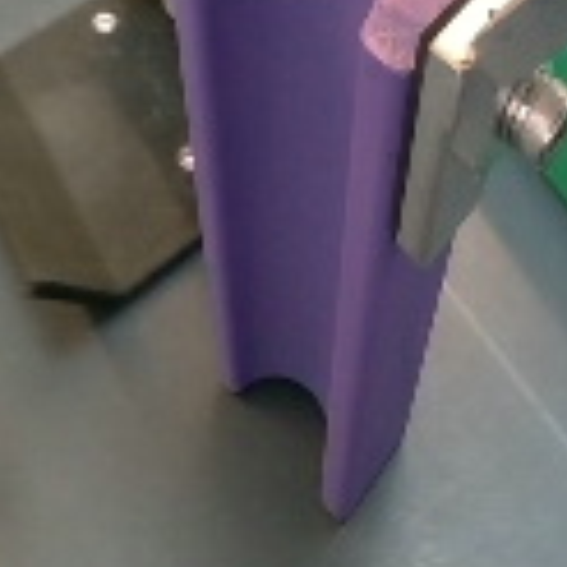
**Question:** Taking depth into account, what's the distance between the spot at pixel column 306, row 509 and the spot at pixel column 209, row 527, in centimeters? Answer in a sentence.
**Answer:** They're about 3.2 cm apart.

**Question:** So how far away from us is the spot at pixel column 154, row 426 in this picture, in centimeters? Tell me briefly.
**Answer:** Roughly 25.1 cm.

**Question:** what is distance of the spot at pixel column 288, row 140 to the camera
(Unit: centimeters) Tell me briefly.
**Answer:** Approximately 17.5 cm.

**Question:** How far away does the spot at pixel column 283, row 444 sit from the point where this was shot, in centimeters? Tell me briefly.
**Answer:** Looks like 24.8 cm.

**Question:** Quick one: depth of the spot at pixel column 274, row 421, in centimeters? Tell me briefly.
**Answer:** Somewhere near 25.1 cm.

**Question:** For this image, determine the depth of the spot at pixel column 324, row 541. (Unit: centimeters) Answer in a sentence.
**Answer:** The depth is 23.4 cm.

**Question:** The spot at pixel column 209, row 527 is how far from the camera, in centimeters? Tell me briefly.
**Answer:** 23.6 cm or so.

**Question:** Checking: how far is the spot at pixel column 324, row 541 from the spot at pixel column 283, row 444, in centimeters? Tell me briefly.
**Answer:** Around 2.8 cm.

